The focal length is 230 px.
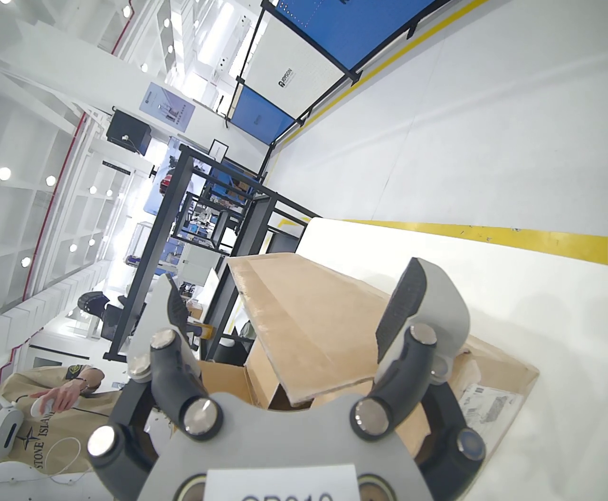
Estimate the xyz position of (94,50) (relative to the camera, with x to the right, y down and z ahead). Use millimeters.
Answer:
(-2522, -2552, 2548)

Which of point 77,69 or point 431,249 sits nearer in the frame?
point 431,249

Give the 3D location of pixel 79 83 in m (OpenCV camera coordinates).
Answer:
(-2.736, -2.152, 2.617)

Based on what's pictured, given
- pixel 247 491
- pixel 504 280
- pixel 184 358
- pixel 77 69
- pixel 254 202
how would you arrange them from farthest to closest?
pixel 77 69 > pixel 254 202 > pixel 504 280 > pixel 184 358 > pixel 247 491

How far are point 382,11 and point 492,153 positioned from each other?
5.789 feet

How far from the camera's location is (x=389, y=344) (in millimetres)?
83

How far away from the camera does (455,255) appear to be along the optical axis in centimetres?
32.2

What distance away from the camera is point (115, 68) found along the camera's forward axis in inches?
105.59

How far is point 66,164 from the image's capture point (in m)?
3.609

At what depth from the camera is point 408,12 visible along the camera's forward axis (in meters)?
1.628

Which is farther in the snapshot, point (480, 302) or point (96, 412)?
point (96, 412)

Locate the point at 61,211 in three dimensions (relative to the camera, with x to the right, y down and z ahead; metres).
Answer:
(-3.980, -0.706, 3.707)

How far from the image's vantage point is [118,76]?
106.96 inches

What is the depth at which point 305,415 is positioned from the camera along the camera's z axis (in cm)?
6.1

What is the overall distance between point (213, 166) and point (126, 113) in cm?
334.6

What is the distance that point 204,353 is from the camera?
938mm

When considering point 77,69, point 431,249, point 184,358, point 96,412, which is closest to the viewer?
point 184,358

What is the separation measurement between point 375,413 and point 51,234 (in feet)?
18.147

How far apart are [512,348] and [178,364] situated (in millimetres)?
323

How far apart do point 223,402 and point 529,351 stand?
31.0 cm

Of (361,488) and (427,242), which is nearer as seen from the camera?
(361,488)

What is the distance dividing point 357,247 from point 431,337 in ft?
1.536

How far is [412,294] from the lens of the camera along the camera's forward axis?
8.5 cm
